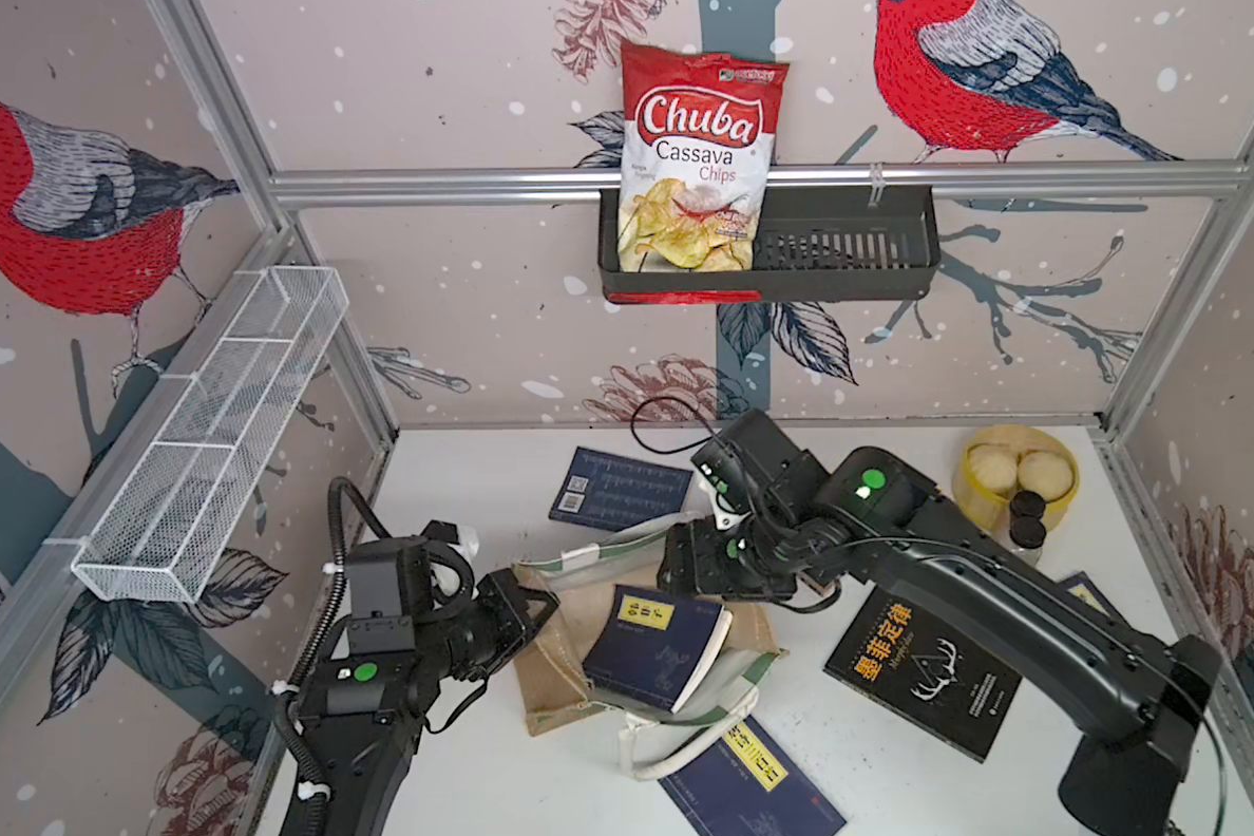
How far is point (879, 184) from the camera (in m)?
0.918
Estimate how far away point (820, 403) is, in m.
1.250
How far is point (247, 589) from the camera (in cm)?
92.9
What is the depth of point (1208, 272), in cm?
103.0
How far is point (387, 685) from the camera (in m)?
0.541
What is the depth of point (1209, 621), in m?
1.054
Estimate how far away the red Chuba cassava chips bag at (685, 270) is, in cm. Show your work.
True size: about 15.0 cm
Edges: (622, 270), (748, 271)
Size in pixels = sqrt((748 - 622)^2 + (271 - 270)^2) = 126 px
Focal length: about 770 px
Depth = focal length * true size / size in pixels = 770 * 15.0 / 126 = 91.7 cm
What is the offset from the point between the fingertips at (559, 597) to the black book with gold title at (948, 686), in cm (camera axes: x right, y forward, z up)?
44.0, 13.5, -12.6
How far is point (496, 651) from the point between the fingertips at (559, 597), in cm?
10.7
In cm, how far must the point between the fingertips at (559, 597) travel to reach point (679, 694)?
16.6
